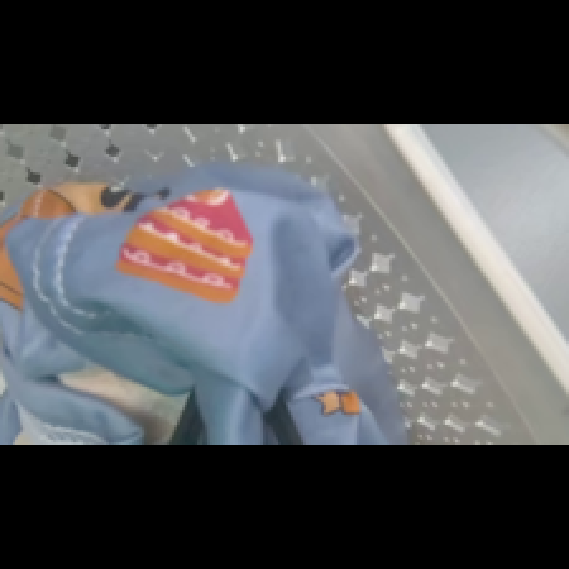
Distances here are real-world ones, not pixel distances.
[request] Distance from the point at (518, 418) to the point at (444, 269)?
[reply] 3.5 cm
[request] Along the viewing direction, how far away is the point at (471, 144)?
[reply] 25.6 cm
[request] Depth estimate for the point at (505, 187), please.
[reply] 25.6 cm
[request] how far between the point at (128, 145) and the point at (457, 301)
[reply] 8.6 cm
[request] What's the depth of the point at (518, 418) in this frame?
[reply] 11.5 cm
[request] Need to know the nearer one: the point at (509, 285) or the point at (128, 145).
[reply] the point at (509, 285)
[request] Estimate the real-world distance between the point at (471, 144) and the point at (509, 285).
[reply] 17.5 cm
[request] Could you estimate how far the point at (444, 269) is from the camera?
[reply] 10.9 cm
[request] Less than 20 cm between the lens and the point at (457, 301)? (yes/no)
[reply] yes
